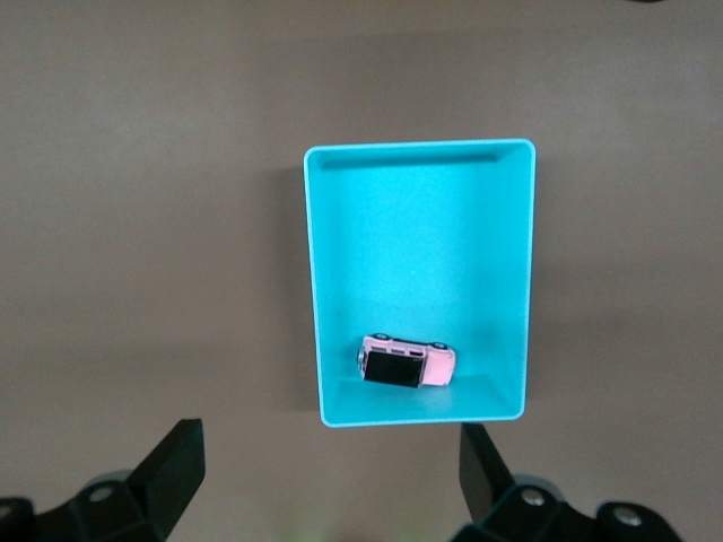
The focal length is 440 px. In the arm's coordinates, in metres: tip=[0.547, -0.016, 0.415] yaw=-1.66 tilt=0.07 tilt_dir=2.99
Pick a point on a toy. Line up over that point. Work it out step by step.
Toy: at (388, 360)
Where the gripper would land: (353, 263)
Offset right in the image ≈ 0.039 m
Offset up in the image ≈ -0.112 m
Image right, in the arm's axes = (cos(yaw), sin(yaw)) = (cos(-1.66), sin(-1.66)) = (-0.089, -0.996)
Image up, in the arm's axes = (-sin(yaw), cos(yaw)) = (0.996, -0.089)
Move = offset right × image right + offset up × image up = 0.039 × (-0.089, -0.996) + (-0.112) × (0.996, -0.089) = (-0.115, -0.029) m
Target = tip + move = (0.547, -0.016) + (-0.115, -0.029) = (0.432, -0.045) m
Length of the move = √((-0.115)² + (-0.029)²) = 0.119 m
Lined up to begin with (within 0.02 m)? 0.119 ≥ 0.02, so no
